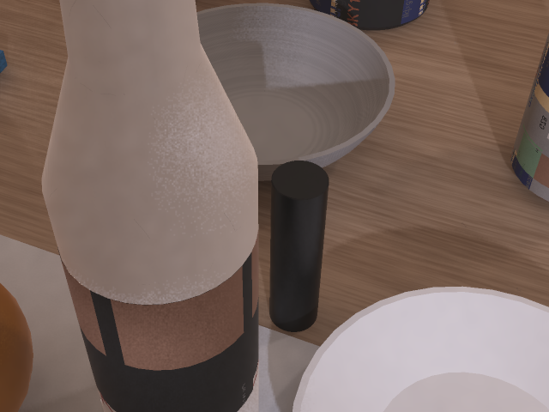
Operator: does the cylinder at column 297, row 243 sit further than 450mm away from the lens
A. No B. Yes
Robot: A
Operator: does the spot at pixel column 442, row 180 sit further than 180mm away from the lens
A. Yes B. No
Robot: A
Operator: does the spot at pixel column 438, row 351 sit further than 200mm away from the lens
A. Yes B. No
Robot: A
